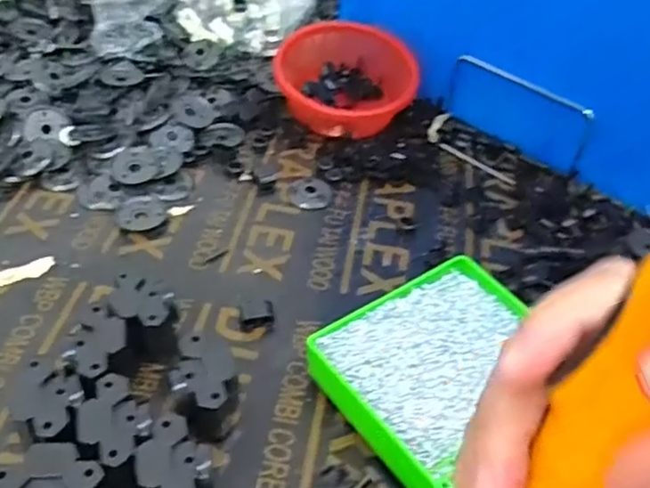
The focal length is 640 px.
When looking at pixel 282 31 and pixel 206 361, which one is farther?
pixel 282 31

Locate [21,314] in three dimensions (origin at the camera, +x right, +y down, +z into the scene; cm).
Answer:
(-22.2, 5.2, 47.0)

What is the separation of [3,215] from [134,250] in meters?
0.124

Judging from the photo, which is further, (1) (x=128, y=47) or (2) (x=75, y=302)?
(1) (x=128, y=47)

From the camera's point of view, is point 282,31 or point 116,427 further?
point 282,31

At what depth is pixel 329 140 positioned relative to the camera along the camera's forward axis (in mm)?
646

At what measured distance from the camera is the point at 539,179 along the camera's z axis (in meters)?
0.617

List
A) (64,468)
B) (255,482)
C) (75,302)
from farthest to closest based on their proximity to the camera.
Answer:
1. (75,302)
2. (255,482)
3. (64,468)

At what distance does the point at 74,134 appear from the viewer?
59.6 centimetres

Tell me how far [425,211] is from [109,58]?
38.0cm

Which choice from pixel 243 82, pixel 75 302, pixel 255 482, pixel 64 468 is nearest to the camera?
pixel 64 468

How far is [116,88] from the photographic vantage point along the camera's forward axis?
2.103 feet

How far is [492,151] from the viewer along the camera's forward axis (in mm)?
647

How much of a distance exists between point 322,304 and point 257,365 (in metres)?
0.076

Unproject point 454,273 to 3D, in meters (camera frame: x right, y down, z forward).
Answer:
(0.097, 0.022, 0.482)

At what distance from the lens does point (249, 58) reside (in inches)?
28.16

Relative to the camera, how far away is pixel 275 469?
395 mm

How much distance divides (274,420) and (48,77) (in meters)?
0.434

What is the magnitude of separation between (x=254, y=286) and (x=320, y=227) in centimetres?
8.7

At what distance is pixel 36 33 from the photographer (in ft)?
2.403

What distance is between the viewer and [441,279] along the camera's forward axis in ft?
1.573

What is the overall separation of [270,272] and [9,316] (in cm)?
19.5

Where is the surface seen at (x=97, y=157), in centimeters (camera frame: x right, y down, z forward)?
(-20.9, -8.0, 58.9)
